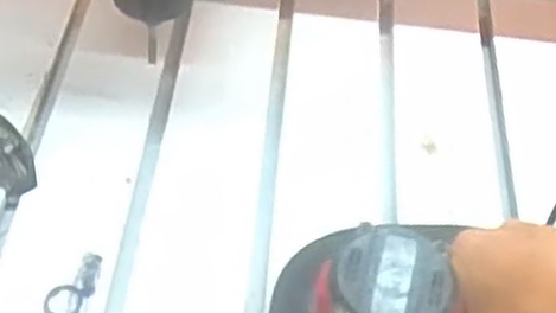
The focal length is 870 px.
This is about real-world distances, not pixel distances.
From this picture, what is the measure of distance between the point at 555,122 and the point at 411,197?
0.572 feet

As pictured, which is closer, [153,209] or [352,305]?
[352,305]

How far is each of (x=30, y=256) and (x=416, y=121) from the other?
0.36 m

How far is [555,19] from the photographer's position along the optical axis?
919mm

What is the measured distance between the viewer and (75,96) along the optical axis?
0.79 m

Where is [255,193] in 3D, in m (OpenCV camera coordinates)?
(-0.019, 0.031, 0.742)

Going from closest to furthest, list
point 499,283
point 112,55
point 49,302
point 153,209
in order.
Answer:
1. point 499,283
2. point 49,302
3. point 153,209
4. point 112,55

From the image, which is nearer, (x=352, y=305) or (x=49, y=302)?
(x=352, y=305)

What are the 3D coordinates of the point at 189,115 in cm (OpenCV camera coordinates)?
(-8.0, -3.7, 78.8)

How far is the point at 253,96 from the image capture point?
81.5 cm

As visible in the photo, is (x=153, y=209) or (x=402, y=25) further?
(x=402, y=25)

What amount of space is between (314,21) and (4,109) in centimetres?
32.3

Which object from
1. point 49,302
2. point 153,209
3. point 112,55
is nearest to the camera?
point 49,302

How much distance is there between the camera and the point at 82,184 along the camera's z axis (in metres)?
0.72

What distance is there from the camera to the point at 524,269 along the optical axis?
1.207 feet

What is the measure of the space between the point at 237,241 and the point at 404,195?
15.4cm

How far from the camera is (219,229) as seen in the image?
0.71 m

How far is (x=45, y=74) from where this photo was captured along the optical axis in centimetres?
79.7

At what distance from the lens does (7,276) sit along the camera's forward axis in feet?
2.17

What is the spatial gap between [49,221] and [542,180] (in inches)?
16.70

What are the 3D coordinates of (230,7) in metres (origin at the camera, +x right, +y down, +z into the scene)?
(-0.048, -0.152, 0.886)

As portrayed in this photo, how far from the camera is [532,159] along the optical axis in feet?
2.60

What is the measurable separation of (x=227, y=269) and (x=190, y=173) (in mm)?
101
